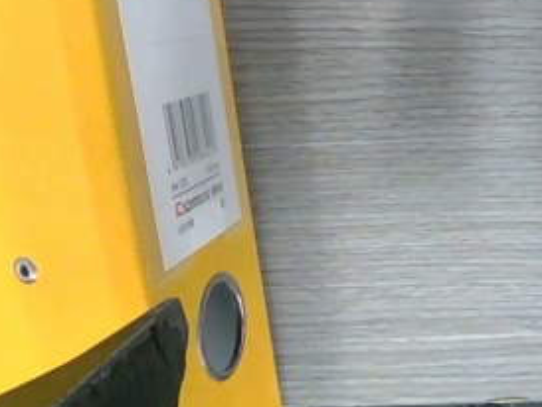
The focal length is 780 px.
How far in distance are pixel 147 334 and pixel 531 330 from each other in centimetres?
19.9

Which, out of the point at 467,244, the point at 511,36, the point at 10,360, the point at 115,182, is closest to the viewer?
the point at 115,182

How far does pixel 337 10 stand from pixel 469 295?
114 millimetres

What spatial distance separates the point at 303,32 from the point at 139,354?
0.17 metres

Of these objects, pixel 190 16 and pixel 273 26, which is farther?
pixel 273 26

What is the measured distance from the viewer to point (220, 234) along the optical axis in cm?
22.2

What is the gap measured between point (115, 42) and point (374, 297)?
14.9 centimetres

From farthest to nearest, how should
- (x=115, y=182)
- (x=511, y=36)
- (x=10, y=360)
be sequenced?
(x=511, y=36) → (x=10, y=360) → (x=115, y=182)

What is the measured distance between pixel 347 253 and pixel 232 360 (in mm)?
75

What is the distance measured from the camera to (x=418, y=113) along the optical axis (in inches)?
10.53

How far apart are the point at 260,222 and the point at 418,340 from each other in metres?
0.07

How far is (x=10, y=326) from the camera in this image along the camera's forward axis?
0.656 ft

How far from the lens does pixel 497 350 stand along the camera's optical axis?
28.9 centimetres

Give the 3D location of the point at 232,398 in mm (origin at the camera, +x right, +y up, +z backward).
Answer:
(-11, -55, -224)

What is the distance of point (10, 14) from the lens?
17.6cm

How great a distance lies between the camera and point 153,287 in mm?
187

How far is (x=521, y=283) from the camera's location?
28.1cm

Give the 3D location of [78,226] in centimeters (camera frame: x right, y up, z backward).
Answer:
(-4.3, -0.5, -18.4)

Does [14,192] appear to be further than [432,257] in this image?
No

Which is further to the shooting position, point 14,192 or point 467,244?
point 467,244

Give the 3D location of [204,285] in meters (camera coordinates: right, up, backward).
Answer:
(-0.017, -0.022, -0.211)

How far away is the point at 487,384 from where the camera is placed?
11.55 inches

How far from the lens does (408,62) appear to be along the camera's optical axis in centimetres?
26.3
